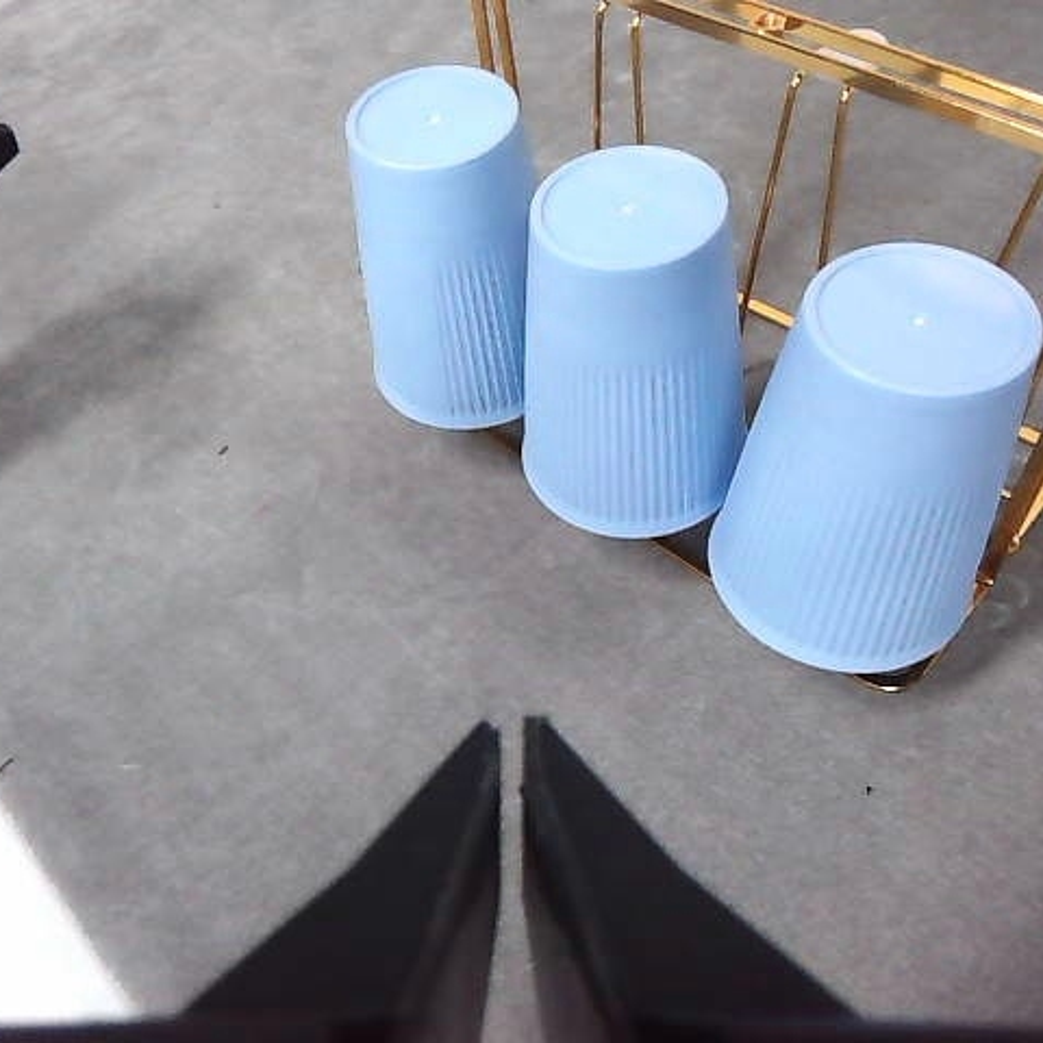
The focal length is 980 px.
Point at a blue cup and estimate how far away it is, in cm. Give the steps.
Location: (437, 142)
Opposite edges: (429, 69), (471, 427)
Size in pixels = sqrt((471 - 429)^2 + (427 - 69)^2) = 360 px
Actual size ≈ 12.3 cm
Depth = focal length * actual size / size in pixels = 980 * 12.3 / 360 = 33.5 cm
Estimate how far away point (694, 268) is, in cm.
26.9
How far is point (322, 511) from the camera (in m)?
0.419
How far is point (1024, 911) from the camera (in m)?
0.295
